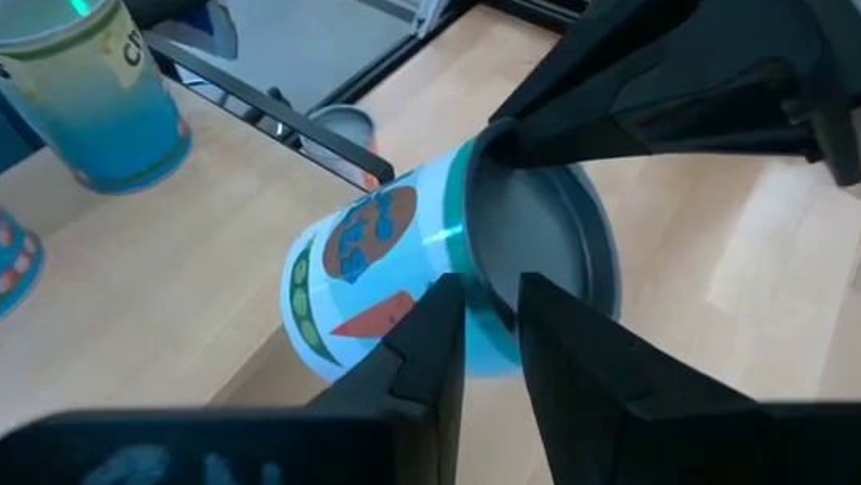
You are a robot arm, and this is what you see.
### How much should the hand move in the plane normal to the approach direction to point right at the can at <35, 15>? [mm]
The gripper should go 193 millimeters left and 58 millimeters up.

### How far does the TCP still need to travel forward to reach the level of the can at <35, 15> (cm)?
The can at <35, 15>: 14.6 centimeters.

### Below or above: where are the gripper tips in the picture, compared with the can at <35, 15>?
The gripper tips appear below the can at <35, 15> in the picture.

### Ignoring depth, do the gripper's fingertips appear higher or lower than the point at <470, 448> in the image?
In the image, the gripper's fingertips appear higher than the point at <470, 448>.

